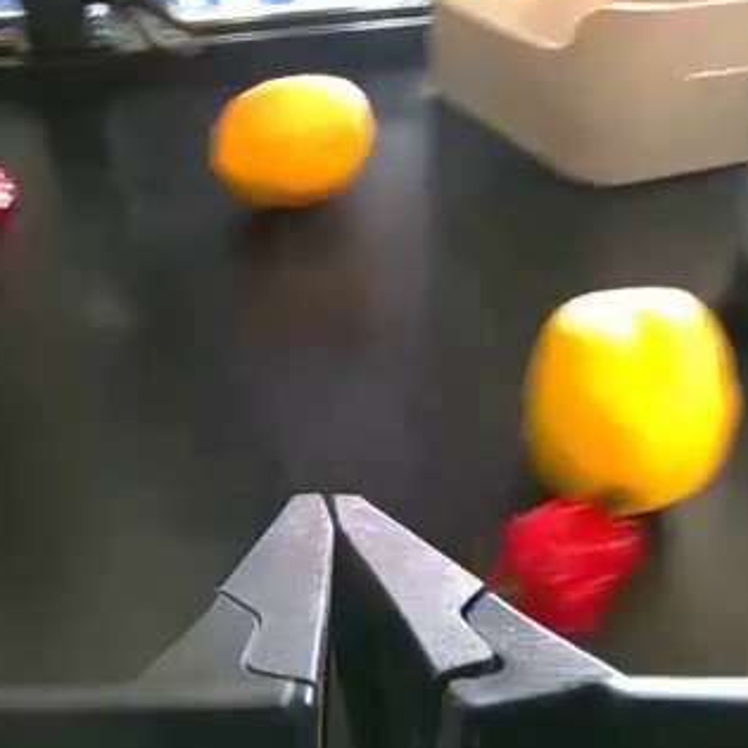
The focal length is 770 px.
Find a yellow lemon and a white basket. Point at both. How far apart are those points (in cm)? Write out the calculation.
Yellow lemon: pixel (635, 392), depth ≈ 19.0 cm
White basket: pixel (601, 60), depth ≈ 33.4 cm
Gap in the image plane ≈ 15.6 cm
Depth gap = 33.4 - 19.0 = 14.4 cm
Total distance = √(gap in the image plane² + depth gap²) = √(15.6² + 14.4²) = 21.2 cm
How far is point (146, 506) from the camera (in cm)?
22.3
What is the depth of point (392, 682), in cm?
7.3
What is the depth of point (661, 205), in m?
0.355
